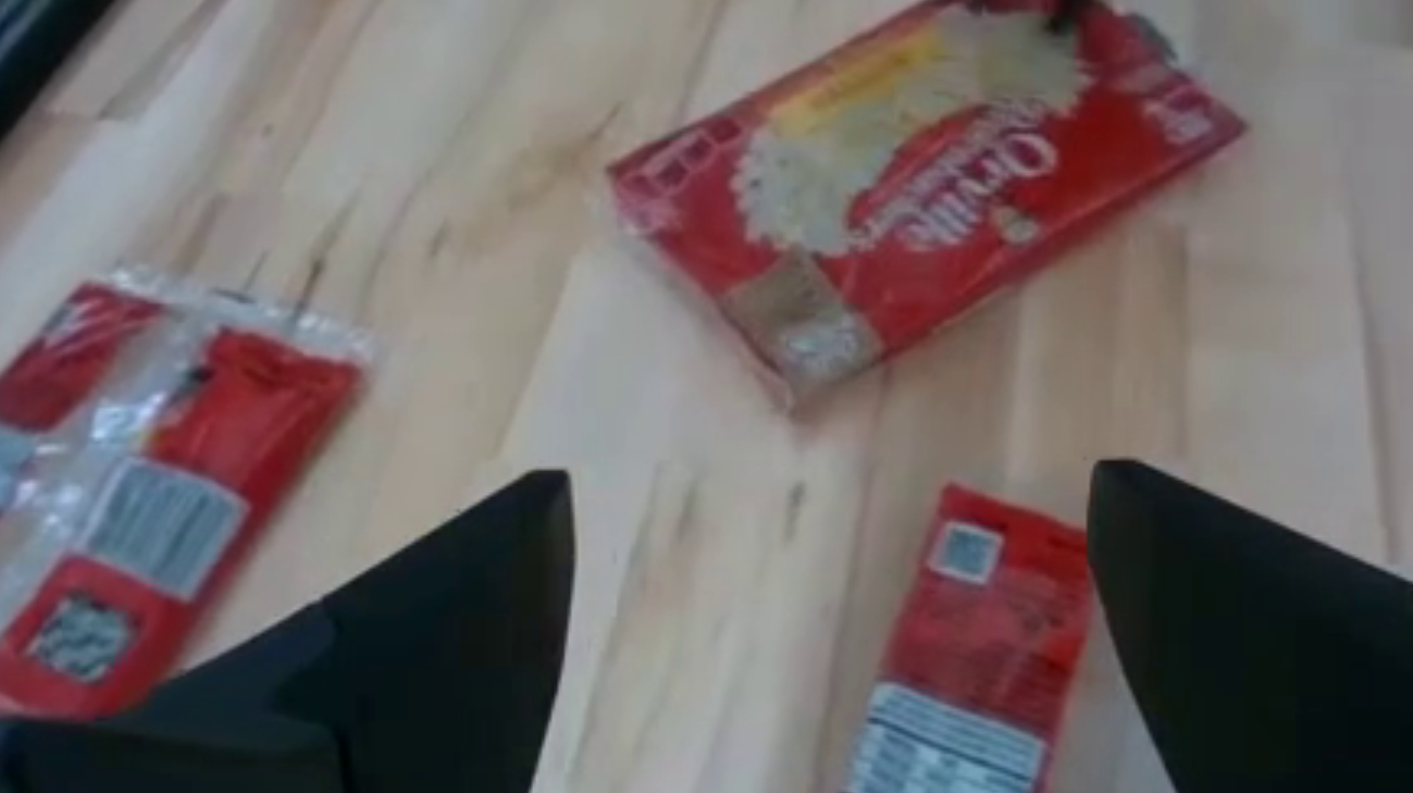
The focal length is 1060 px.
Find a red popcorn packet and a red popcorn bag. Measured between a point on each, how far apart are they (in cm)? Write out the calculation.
Red popcorn packet: at (905, 174), depth ~ 30.3 cm
Red popcorn bag: at (21, 589), depth ~ 26.1 cm
Difference across the image ~ 25.2 cm
Depth difference = 30.3 - 26.1 = 4.2 cm
Total distance = sqrt(difference across the image**2 + depth difference**2) = sqrt(25.2**2 + 4.2**2) = 25.5 cm
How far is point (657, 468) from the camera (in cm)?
27.8
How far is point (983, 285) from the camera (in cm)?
28.6
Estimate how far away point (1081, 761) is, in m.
0.212
